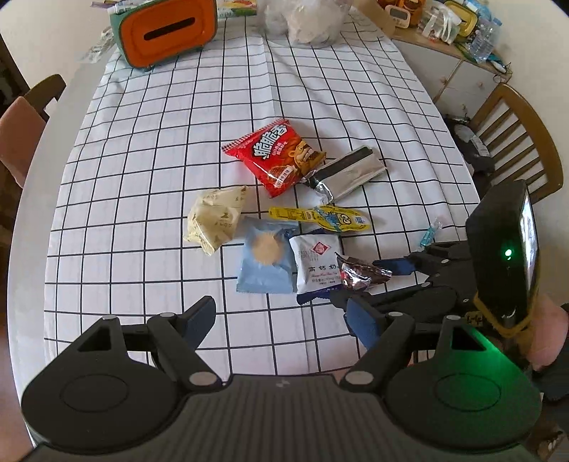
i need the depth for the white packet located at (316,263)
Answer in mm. About 283 mm
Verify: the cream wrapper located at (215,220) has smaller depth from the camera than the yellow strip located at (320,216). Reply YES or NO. YES
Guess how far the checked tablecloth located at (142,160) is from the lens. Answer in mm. About 328 mm
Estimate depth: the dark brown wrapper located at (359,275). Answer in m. About 0.263 m
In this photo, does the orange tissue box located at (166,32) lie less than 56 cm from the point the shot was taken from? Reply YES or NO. YES
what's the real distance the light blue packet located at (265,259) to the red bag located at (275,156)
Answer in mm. About 125 mm
